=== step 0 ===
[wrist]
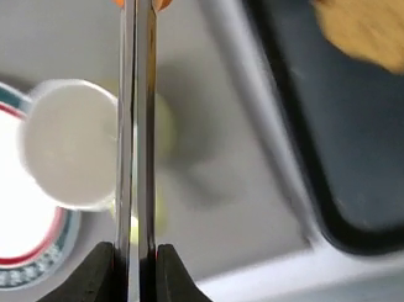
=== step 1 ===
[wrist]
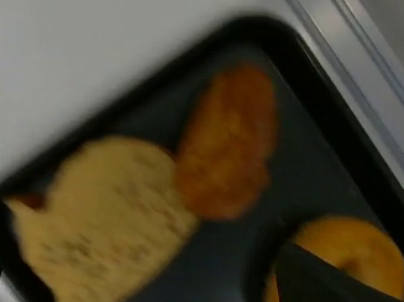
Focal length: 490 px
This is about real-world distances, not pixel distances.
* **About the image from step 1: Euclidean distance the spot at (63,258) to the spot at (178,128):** 11.5 centimetres.
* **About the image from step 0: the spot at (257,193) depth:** 37.7 centimetres.
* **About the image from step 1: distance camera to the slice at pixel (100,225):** 29.3 centimetres.
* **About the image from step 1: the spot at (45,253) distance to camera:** 28.6 centimetres.
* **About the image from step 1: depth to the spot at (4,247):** 29.6 centimetres.
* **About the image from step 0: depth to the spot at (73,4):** 38.9 centimetres.
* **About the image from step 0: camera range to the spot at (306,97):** 36.8 centimetres.
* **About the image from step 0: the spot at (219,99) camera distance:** 37.1 centimetres.
